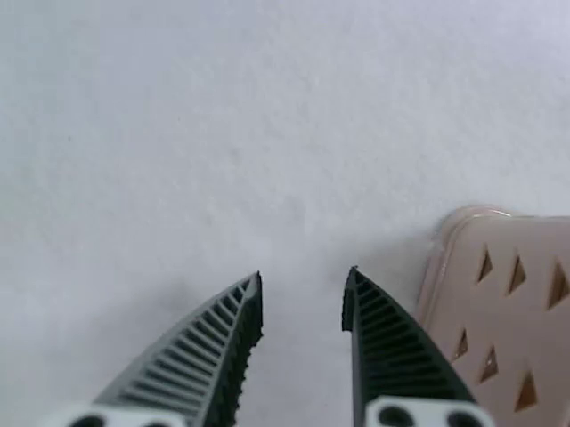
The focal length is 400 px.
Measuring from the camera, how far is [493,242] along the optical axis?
0.427 feet

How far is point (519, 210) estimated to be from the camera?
0.157 m

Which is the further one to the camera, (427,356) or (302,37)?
(302,37)

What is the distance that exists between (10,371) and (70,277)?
40mm

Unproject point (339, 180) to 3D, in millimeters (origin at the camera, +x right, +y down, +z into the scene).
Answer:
(21, -13, 151)

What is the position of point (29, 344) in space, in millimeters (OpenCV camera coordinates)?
(-91, 47, 144)

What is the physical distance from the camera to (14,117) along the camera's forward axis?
141mm

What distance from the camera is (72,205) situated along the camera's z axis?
0.144 metres

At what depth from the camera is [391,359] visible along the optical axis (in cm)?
8.5

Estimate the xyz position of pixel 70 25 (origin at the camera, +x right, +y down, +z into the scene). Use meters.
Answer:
(-0.075, -0.066, 0.142)

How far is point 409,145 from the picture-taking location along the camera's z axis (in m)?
0.153

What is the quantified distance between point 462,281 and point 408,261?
0.021 m

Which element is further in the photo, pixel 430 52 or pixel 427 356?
pixel 430 52

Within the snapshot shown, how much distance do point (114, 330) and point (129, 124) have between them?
0.075m

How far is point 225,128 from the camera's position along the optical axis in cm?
14.7

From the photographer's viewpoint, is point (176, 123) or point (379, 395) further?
point (176, 123)

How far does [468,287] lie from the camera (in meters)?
0.134

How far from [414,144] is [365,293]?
0.223 ft

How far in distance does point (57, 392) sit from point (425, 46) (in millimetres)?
186

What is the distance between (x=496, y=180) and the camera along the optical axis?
6.14 inches

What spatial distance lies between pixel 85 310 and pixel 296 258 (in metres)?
0.078
